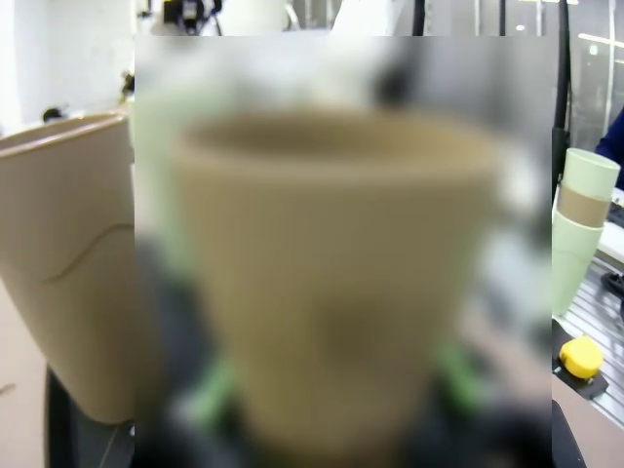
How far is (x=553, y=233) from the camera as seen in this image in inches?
17.29

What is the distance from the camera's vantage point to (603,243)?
0.54m

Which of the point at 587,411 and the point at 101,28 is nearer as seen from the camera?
the point at 587,411

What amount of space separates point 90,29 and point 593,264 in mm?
5043

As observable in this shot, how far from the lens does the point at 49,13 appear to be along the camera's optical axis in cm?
272.4

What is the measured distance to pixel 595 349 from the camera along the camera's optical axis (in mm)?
341

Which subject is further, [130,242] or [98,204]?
[130,242]

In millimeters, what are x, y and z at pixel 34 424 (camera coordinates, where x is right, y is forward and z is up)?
(-173, 150, -116)

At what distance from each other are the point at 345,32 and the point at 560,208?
45.7 centimetres

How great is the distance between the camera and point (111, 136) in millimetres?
118

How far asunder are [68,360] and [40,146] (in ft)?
0.32

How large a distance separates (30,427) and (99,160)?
178mm

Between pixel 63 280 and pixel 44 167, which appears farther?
pixel 63 280

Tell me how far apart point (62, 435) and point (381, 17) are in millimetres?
699

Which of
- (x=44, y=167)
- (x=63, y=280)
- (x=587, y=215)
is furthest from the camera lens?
(x=587, y=215)

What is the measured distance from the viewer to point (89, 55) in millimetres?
3407

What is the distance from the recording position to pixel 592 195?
367 millimetres

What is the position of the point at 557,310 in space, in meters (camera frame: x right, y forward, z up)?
(0.390, 0.462, -0.113)

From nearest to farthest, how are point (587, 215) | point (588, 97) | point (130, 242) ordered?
point (130, 242)
point (587, 215)
point (588, 97)

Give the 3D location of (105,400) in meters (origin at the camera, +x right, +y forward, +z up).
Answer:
(-0.107, 0.151, -0.084)

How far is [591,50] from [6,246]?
248.8 centimetres

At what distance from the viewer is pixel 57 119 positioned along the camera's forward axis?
2.09 metres

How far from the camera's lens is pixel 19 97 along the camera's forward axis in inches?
86.36
